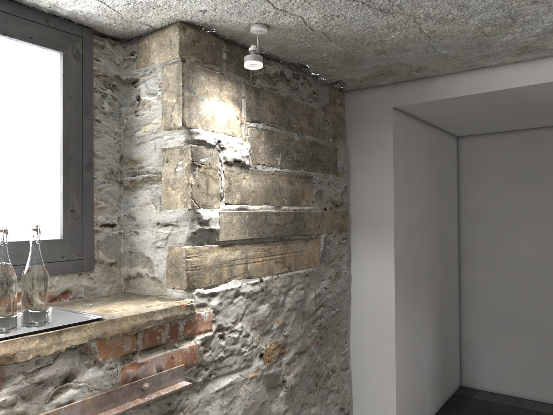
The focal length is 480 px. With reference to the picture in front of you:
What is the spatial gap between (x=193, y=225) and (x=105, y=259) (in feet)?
1.35

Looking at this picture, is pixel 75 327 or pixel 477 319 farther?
pixel 477 319

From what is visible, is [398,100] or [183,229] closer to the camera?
[183,229]

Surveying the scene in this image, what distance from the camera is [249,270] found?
2.13m

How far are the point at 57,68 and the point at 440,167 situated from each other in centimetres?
266

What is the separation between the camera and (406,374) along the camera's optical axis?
9.49 ft

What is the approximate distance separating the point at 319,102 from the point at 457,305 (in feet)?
7.07

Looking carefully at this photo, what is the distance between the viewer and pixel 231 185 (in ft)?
6.70

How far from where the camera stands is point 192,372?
1824 millimetres

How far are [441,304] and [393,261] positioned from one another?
97 cm

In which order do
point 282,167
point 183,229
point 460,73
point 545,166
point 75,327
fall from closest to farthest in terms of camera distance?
point 75,327 < point 183,229 < point 282,167 < point 460,73 < point 545,166

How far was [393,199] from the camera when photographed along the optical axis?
109 inches

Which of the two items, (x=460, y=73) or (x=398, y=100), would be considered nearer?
(x=460, y=73)

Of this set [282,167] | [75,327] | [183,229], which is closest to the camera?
[75,327]

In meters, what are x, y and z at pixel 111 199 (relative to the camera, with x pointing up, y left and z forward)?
(0.03, 0.68, 1.99)

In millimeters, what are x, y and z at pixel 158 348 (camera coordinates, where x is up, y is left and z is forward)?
(-502, 419, 1702)

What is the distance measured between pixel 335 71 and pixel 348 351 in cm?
166

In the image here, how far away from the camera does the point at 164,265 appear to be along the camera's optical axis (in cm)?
190

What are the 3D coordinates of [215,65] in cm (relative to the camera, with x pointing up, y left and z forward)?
(58, 25, 197)

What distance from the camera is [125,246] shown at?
202cm

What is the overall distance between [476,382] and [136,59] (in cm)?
345

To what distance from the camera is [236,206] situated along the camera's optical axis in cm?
206

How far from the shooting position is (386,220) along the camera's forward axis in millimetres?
2795
